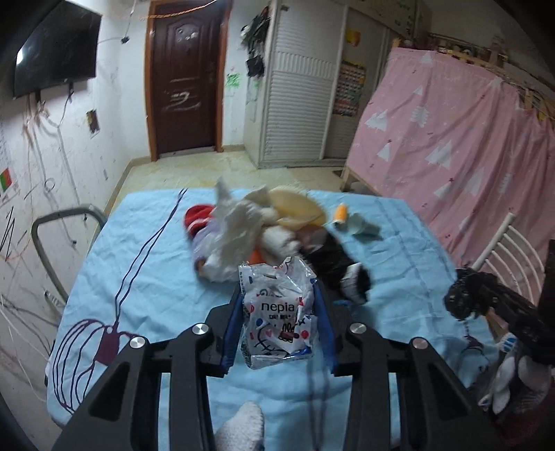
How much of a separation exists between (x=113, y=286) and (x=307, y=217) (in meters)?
0.234

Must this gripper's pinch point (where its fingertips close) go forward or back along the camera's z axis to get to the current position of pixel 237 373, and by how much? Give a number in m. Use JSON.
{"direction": "forward", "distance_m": 0.020}

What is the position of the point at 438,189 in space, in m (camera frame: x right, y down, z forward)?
(1.044, -0.308, 1.084)

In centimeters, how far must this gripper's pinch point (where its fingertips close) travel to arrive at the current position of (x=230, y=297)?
9.7

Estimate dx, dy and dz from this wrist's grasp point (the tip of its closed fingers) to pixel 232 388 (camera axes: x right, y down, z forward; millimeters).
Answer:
(-37, 90, 9)

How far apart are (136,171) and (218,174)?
101.4 centimetres

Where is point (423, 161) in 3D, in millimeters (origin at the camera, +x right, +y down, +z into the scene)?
(1008, -526, 1169)

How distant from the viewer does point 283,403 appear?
0.439ft

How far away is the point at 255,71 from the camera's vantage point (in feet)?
4.829

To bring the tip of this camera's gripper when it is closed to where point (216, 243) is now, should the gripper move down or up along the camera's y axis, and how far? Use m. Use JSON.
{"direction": "up", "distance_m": 0.029}

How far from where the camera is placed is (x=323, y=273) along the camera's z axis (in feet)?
0.638

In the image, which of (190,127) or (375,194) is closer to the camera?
(375,194)

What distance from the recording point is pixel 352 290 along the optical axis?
0.594 ft

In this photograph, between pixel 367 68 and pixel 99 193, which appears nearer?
pixel 99 193

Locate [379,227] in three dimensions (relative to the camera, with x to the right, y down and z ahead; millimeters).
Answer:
(158, -15, 308)

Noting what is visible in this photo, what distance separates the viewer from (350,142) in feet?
7.723

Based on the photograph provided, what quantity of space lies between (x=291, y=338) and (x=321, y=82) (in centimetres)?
227.5

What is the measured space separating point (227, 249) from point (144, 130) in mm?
2557

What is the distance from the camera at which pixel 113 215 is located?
10.81 inches

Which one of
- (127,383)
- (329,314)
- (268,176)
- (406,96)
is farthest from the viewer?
(268,176)

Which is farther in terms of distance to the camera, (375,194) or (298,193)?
(375,194)

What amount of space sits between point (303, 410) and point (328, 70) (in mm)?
2368

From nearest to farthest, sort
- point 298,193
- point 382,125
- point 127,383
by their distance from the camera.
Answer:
1. point 127,383
2. point 298,193
3. point 382,125

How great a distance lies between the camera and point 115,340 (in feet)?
0.471

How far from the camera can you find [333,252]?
199 millimetres

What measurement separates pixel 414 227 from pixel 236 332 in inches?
15.15

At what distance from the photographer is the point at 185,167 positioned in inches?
80.53
